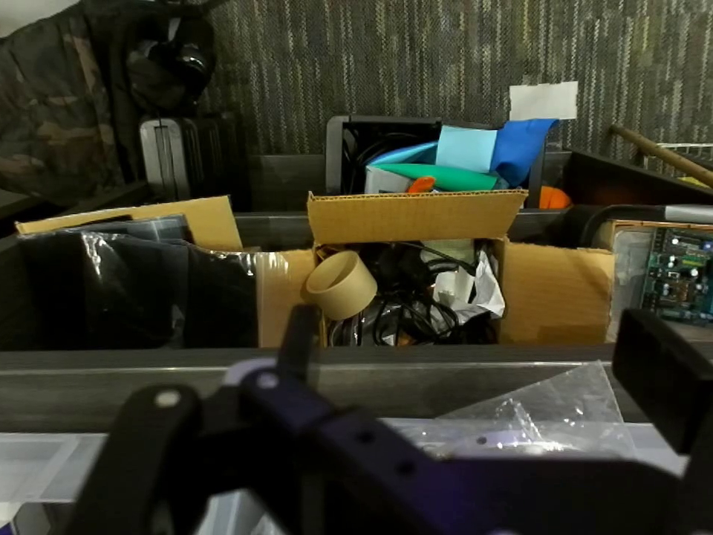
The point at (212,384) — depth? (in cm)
33.6 centimeters.
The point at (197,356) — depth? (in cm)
34.9 centimeters.
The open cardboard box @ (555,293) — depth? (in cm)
57.7 centimeters.
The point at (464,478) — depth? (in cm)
7.9 centimeters.
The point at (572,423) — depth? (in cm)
24.3 centimeters.
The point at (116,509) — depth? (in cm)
8.0 centimeters.
